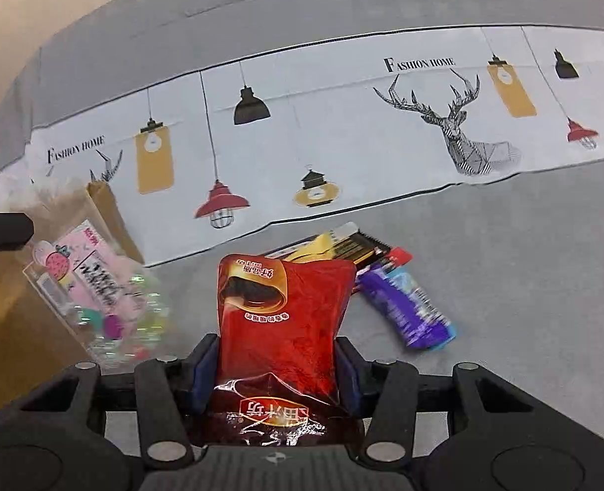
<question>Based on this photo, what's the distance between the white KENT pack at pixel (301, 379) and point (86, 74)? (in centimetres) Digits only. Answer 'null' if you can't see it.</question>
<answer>null</answer>
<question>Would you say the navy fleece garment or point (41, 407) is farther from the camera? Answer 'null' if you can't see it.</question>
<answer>null</answer>
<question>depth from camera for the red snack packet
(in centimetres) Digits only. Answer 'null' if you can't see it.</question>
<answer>12.4</answer>
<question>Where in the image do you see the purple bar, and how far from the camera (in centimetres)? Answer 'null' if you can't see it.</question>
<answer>(409, 305), 29.4 centimeters</answer>
